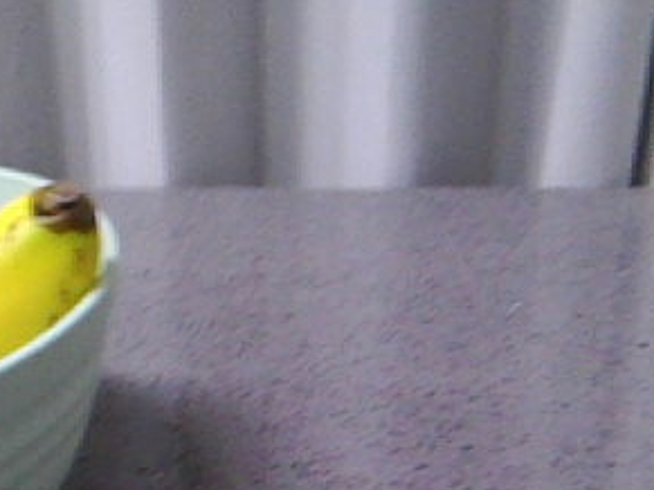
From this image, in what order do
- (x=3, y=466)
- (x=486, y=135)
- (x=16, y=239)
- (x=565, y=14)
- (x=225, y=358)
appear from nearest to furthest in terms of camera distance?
(x=3, y=466) → (x=16, y=239) → (x=225, y=358) → (x=565, y=14) → (x=486, y=135)

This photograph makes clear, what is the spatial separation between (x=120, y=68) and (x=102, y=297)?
1.290 ft

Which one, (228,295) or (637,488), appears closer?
(637,488)

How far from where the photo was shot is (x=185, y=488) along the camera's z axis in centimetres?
35.3

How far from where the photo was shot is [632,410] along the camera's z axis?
1.332 feet

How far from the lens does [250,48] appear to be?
2.112ft

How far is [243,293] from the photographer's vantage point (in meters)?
0.503

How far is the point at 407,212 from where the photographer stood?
0.608 meters

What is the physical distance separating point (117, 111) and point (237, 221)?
0.114 meters

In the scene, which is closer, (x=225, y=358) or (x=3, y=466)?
(x=3, y=466)

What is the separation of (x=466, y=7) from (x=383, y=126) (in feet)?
0.256

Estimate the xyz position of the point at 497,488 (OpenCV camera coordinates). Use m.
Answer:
(0.055, 0.079, 0.356)

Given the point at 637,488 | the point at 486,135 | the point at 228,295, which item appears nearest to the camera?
the point at 637,488

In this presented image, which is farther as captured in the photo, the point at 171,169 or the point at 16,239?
the point at 171,169

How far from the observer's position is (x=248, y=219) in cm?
59.7

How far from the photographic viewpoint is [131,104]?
646 mm

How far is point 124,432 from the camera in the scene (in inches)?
15.19

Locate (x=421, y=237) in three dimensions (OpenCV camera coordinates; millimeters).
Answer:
(48, -4, 571)

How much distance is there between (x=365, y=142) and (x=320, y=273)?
15.0cm

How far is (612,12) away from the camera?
614 mm

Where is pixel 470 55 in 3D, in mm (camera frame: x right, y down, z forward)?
(80, -106, 641)

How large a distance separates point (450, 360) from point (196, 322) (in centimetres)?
11.1

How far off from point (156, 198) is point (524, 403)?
11.47 inches
